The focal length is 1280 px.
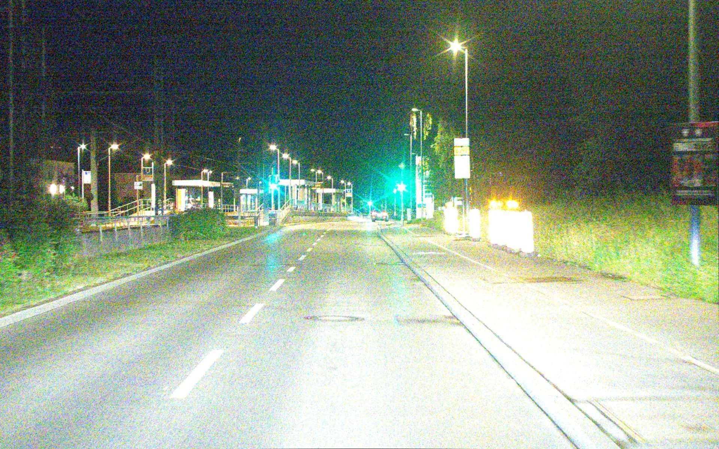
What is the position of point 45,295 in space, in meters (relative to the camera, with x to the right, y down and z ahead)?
(-4.45, 1.07, 18.28)

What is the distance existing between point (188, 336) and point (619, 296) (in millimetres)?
7375

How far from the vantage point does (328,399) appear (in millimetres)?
9880

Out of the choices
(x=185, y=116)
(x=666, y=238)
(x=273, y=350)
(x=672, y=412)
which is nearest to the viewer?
(x=672, y=412)

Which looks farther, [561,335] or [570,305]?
[570,305]

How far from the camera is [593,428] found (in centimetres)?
829

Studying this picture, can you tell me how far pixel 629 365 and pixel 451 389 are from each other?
5.80 feet

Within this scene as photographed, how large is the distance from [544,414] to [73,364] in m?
4.68

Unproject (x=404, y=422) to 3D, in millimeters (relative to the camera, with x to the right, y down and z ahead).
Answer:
(336, 1413, 9006)

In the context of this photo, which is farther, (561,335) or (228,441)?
(561,335)

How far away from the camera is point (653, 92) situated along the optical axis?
48927mm

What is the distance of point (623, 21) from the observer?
47358 millimetres

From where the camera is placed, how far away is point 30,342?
541 inches

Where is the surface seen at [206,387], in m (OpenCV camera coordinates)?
(-1.24, 1.37, 10.60)

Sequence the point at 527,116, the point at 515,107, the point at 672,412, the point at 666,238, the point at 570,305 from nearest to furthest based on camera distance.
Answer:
the point at 672,412 < the point at 570,305 < the point at 666,238 < the point at 515,107 < the point at 527,116

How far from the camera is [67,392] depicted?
10220 mm

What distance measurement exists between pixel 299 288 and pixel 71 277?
392 centimetres

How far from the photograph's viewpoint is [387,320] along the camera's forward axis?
1680cm

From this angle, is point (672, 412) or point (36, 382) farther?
point (36, 382)

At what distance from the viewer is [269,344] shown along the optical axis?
13.7 m

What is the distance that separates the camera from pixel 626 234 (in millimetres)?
27022

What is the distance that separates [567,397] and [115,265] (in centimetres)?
1833

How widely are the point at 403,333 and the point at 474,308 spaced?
2642mm
